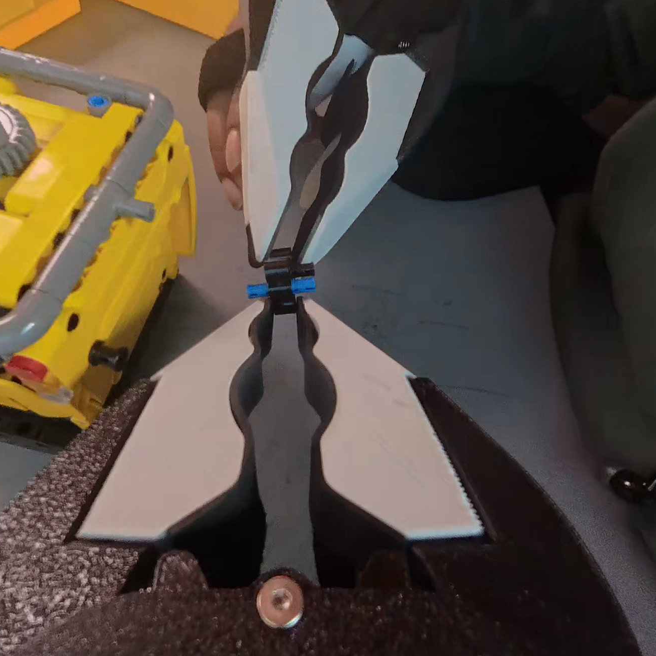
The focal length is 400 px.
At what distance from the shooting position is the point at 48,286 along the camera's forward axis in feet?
0.273

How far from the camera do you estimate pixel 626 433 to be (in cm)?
18.9

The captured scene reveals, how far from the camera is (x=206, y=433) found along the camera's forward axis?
79mm

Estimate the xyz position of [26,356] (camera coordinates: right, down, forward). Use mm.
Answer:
(-66, 6, 82)

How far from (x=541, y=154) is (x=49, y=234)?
312mm

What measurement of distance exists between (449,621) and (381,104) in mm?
169

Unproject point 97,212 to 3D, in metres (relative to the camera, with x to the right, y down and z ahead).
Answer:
(-0.058, -0.028, 0.096)

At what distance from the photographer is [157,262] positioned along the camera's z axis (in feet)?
0.517

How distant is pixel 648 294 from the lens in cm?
19.9

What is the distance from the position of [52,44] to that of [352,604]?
0.401 meters

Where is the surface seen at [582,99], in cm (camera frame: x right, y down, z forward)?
(18.4, -16.8, 32.6)

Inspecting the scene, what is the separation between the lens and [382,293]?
0.233 meters

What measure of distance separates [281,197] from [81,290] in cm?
7.6

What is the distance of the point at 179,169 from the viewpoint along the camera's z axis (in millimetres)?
137

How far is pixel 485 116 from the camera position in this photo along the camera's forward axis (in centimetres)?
30.4

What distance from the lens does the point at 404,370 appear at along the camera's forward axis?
101 mm

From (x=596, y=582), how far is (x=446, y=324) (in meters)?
0.176

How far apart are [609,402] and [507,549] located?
0.170 metres
